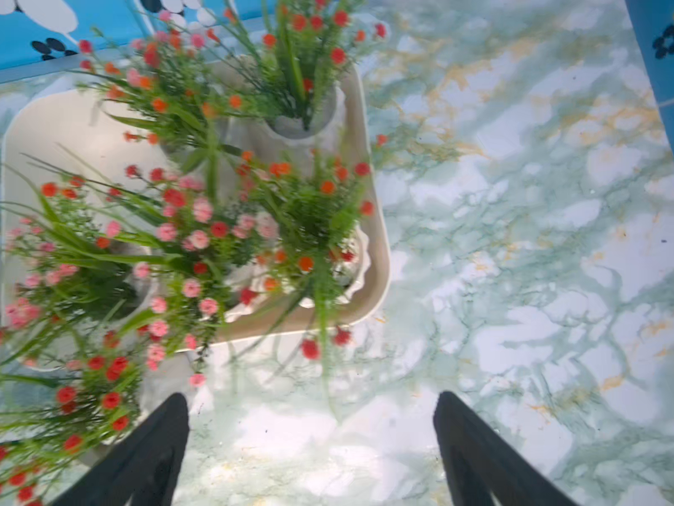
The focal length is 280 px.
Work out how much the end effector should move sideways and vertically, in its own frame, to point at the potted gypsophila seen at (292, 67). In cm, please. left: 1.0 / up: 10.5
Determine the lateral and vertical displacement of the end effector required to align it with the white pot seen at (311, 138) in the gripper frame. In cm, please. right: 0.5 / up: 5.6
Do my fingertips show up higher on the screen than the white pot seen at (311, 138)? no
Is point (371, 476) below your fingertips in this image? yes
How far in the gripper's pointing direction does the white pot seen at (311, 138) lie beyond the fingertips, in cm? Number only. 21.4
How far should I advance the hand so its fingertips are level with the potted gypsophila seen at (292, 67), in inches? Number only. 6.9
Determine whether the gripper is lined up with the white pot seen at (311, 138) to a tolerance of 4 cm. no
